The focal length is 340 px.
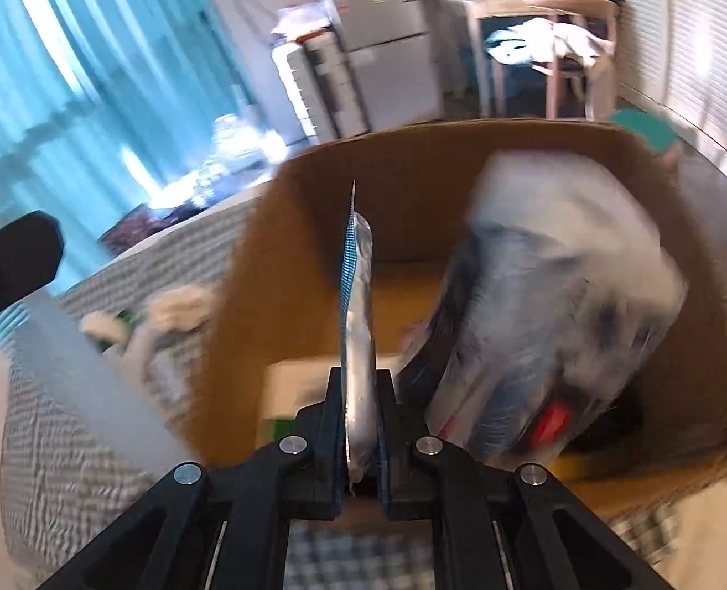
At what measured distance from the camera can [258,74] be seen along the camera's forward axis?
1547 mm

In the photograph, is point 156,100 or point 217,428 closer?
point 217,428

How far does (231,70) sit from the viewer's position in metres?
1.52

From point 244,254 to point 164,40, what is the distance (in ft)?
6.64

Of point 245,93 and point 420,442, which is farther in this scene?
point 245,93

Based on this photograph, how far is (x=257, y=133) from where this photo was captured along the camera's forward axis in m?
1.45

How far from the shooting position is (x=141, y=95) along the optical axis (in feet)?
4.78

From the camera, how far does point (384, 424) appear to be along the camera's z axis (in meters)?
0.09

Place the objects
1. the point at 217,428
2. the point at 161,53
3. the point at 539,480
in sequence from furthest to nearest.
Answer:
1. the point at 161,53
2. the point at 217,428
3. the point at 539,480

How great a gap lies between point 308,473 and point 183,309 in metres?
0.34

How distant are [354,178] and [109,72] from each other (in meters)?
2.17

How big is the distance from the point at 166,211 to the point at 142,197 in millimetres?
338

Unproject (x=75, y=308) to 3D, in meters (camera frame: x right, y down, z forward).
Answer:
(-0.528, 0.027, 0.462)

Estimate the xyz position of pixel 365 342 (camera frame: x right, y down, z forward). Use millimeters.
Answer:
(1, 15, 109)

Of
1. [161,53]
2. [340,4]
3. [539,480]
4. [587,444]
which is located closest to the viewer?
[539,480]

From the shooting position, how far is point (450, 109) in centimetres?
165.8

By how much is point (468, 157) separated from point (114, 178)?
211.7cm

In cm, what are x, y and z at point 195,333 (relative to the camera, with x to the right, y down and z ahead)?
(-19.8, 4.6, 36.7)

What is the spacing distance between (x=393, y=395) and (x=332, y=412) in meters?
0.02

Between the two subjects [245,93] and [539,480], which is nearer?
[539,480]

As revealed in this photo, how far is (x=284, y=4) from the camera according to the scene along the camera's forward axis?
4.103 feet

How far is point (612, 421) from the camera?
6.97 inches

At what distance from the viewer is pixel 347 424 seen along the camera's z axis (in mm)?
89
